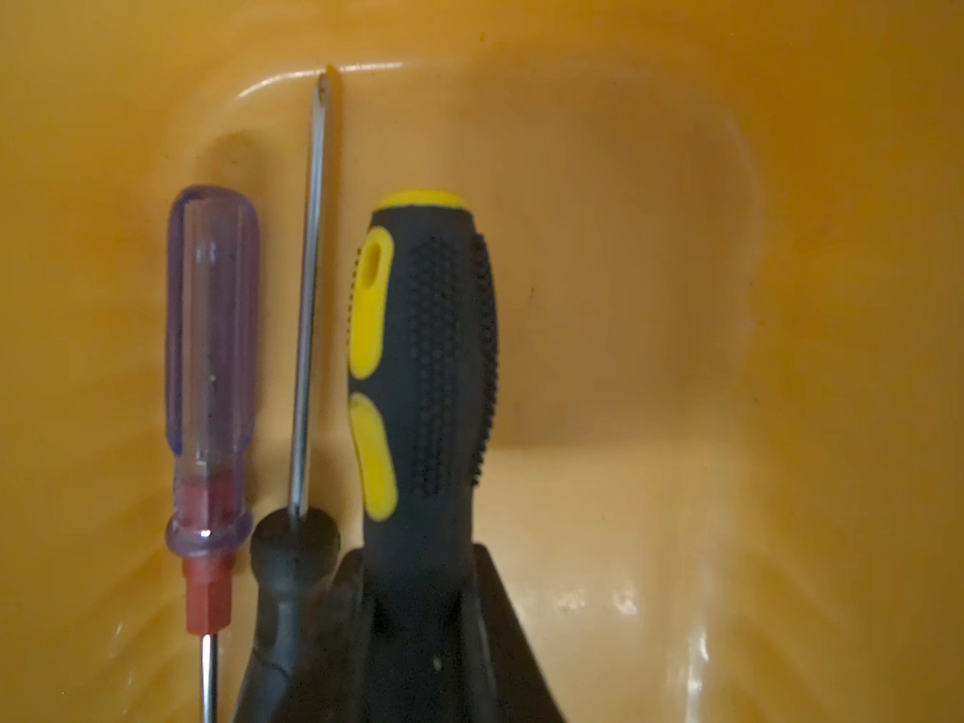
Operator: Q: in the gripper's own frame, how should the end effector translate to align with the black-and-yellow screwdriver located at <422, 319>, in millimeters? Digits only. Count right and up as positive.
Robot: [1, 56]
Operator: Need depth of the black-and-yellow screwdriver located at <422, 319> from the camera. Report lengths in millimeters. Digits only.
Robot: 67
